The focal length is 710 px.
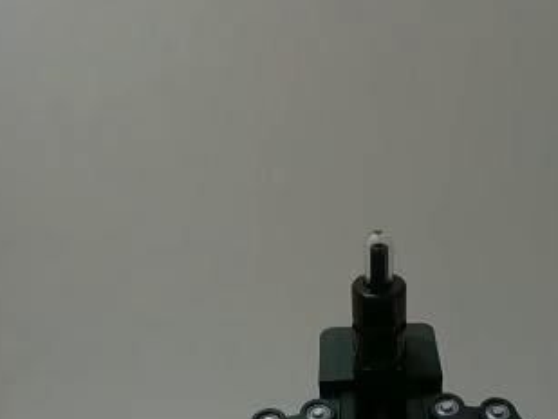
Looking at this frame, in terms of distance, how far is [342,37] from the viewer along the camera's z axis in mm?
318

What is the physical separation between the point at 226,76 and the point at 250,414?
9.16 inches

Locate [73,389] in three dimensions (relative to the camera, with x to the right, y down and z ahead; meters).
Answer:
(-0.164, 0.144, 0.612)

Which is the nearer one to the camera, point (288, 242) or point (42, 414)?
point (288, 242)

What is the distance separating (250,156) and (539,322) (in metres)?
0.170

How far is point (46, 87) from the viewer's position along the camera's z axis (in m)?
0.467

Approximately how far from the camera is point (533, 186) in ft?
0.954

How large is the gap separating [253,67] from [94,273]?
23.2 cm

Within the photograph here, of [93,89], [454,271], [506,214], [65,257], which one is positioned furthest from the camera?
[65,257]

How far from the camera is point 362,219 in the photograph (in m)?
0.357

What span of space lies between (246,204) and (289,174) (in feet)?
0.133

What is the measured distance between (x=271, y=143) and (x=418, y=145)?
0.086 m

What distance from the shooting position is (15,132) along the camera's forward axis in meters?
0.509

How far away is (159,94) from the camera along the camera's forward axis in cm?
40.9

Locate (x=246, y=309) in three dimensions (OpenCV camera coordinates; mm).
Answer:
(-18, 60, 443)

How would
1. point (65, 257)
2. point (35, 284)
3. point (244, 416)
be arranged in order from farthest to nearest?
1. point (35, 284)
2. point (65, 257)
3. point (244, 416)

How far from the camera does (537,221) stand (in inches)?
11.69

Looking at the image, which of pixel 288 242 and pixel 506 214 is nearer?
pixel 506 214

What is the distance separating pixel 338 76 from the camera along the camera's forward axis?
32.9cm

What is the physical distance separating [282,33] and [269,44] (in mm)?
10

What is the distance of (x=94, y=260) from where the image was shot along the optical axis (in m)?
0.517

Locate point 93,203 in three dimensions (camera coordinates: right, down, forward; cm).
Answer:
(-12.2, -0.5, 49.1)

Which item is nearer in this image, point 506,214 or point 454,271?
point 506,214
